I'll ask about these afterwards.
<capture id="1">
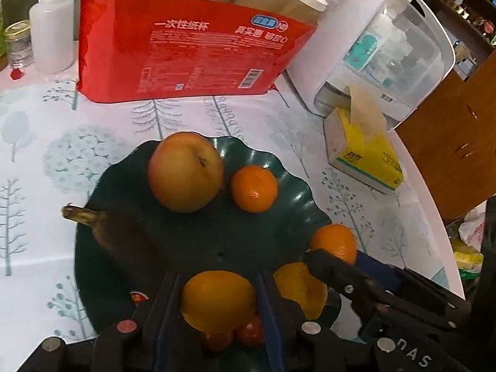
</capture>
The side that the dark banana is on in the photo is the left.
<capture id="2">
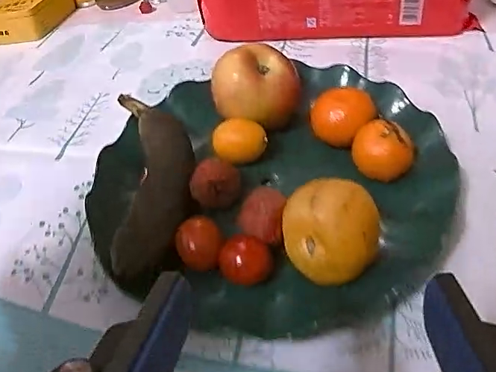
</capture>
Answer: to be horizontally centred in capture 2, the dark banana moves right.
